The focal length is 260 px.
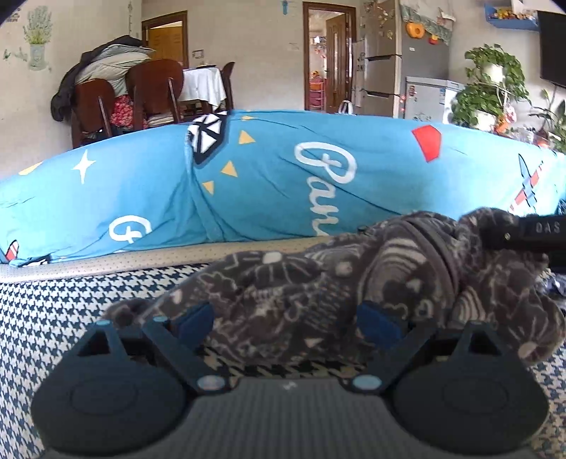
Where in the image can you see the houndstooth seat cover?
(53, 318)

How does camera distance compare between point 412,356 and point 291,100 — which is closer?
point 412,356

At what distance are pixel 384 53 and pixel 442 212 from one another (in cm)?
218.9

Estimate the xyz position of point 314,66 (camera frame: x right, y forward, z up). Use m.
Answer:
(0.452, 3.905, 3.144)

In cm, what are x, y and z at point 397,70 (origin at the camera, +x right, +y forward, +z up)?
(88.8, 167.6, 141.3)

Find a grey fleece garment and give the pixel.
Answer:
(354, 279)

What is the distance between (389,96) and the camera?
6.255 ft

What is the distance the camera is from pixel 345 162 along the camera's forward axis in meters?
0.343

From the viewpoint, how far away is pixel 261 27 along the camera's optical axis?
9.528ft

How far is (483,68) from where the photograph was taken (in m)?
1.049

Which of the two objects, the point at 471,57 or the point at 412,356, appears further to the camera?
the point at 471,57

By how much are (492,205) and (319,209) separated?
0.353 metres

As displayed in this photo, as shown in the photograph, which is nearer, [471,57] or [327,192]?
[327,192]

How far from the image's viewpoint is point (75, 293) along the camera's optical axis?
0.281 metres

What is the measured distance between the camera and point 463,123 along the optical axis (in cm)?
128.3

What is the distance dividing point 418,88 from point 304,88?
7.984 ft

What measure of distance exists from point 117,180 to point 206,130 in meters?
0.148

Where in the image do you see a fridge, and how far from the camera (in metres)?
(386, 57), 1.747 metres

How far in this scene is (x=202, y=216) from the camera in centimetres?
33.6

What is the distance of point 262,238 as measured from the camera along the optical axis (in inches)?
14.19

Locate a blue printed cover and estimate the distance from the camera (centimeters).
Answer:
(283, 177), 34.0 centimeters
